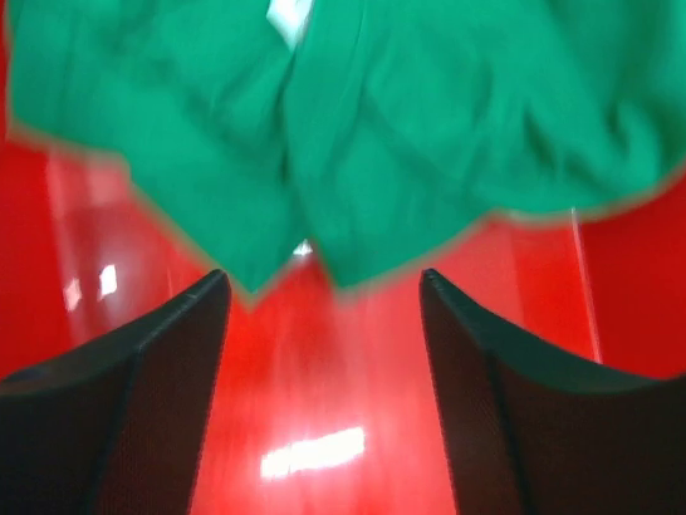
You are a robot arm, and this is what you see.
**I need the approach-axis distance from the fingertips to the green t-shirt located at (532,63). Round it. Reply in plain English.**
Counting only the direction the gripper points, the green t-shirt located at (532,63) is ahead of the jaw tips by 0.12 m.

**Compute the lateral displacement of the green t-shirt located at (532,63) from the center of the fingertips. Round it. Reply in plain English.**
The side offset from the fingertips to the green t-shirt located at (532,63) works out to 0.09 m to the right.

